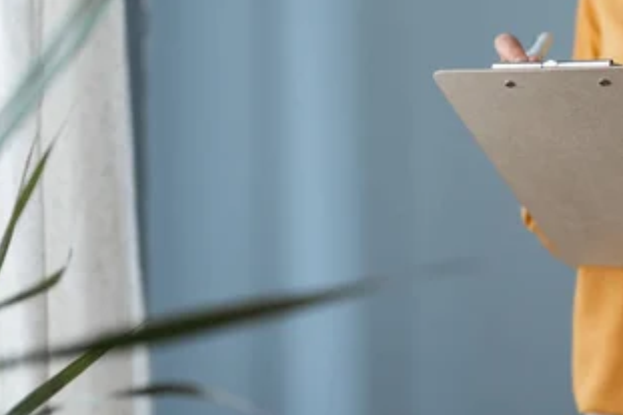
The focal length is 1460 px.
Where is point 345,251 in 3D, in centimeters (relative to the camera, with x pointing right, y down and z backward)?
(5, 7, -233)

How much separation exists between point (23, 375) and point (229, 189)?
58 centimetres

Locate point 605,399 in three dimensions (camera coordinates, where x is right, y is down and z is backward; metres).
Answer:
(0.35, 0.23, -1.72)

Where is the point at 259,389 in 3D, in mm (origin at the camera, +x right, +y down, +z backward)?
(-87, 304, -2432)

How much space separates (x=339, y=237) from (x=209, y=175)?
10.1 inches

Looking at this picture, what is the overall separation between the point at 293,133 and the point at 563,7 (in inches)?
19.4

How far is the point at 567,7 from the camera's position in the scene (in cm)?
213

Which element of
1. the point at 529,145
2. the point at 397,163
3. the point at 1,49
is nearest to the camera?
the point at 529,145

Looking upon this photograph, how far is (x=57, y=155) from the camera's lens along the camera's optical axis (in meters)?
2.10

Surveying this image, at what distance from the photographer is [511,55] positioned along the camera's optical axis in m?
1.73

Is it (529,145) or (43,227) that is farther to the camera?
(43,227)

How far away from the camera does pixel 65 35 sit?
1.05 meters

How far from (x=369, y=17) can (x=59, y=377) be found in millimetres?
1299

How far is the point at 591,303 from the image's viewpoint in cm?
179

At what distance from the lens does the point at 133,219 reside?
2.20 metres

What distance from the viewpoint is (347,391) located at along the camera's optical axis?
2.35m

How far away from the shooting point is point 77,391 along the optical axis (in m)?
2.16

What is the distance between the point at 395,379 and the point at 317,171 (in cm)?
36

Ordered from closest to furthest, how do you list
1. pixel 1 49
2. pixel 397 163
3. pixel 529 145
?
1. pixel 529 145
2. pixel 1 49
3. pixel 397 163

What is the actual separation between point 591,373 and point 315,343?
71cm

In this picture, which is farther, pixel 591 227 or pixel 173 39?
pixel 173 39

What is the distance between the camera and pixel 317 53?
2.32 m

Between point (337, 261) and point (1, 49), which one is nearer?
point (1, 49)
